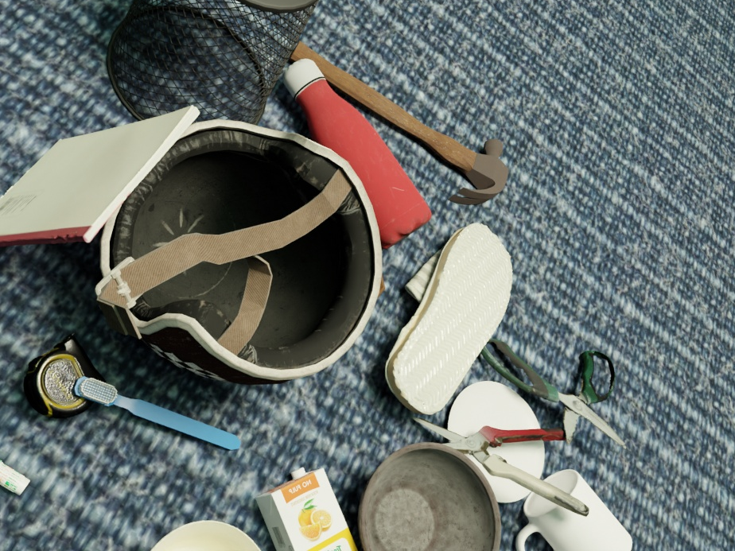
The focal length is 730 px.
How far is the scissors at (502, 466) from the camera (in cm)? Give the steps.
Edges: (413, 419), (587, 513)
Physical size parallel to the image plane ≈ 20.9 cm
Size in pixels = sqrt((587 - 413)^2 + (513 - 419)^2) = 198 px
Depth = focal length * physical size / size in pixels = 730 * 20.9 / 198 = 77.1 cm
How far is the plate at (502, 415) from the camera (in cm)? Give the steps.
Edges: (458, 393), (528, 495)
Physical size parallel to the image plane ≈ 13.9 cm
Size in pixels = sqrt((528 - 458)^2 + (495 - 393)^2) = 124 px
Depth = focal length * physical size / size in pixels = 730 * 13.9 / 124 = 81.8 cm
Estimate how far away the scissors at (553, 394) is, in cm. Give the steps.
Edges: (481, 357), (615, 372)
Physical size parallel to the image plane ≈ 16.4 cm
Size in pixels = sqrt((615 - 481)^2 + (372 - 357)^2) = 135 px
Depth = focal length * physical size / size in pixels = 730 * 16.4 / 135 = 88.7 cm
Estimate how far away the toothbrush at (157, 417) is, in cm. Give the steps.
Edges: (75, 383), (241, 442)
Physical size parallel to the image plane ≈ 15.7 cm
Size in pixels = sqrt((241 - 75)^2 + (442 - 383)^2) = 176 px
Depth = focal length * physical size / size in pixels = 730 * 15.7 / 176 = 65.1 cm
